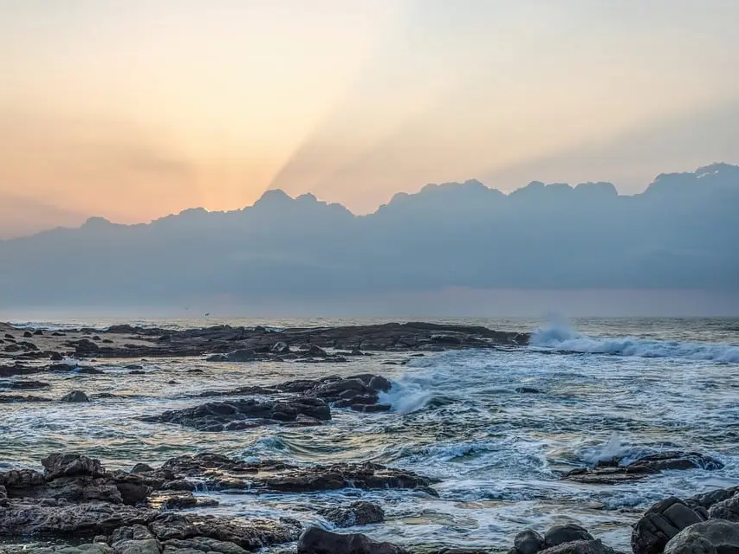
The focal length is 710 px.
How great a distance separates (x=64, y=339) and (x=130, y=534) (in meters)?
66.3

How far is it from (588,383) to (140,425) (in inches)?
888

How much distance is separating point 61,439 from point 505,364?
33.2 metres

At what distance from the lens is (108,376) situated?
3867 cm

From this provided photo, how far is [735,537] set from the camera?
28.0 ft

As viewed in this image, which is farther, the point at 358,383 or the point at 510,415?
the point at 358,383

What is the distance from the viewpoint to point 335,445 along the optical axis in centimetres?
2000

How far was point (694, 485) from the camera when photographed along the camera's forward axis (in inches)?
580

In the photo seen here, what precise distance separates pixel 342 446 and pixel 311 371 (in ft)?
77.4

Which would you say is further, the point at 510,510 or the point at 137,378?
the point at 137,378

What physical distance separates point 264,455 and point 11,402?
13977 millimetres

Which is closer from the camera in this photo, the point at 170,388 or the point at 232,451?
the point at 232,451

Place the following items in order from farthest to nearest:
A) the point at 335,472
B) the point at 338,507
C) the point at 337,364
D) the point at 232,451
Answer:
1. the point at 337,364
2. the point at 232,451
3. the point at 335,472
4. the point at 338,507

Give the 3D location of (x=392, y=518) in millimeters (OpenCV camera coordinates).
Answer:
(402, 4163, 12153)

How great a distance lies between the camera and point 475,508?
513 inches

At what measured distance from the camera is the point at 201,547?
380 inches

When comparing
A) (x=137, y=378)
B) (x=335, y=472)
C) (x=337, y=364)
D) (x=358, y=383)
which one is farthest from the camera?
(x=337, y=364)

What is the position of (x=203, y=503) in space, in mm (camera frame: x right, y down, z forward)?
(-2972, 4053, 12664)

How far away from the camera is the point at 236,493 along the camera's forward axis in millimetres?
13685

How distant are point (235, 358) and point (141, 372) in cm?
1178

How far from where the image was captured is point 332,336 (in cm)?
7890

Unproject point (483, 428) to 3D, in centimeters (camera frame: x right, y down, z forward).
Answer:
(355, 473, 2196)

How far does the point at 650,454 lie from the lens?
1755cm
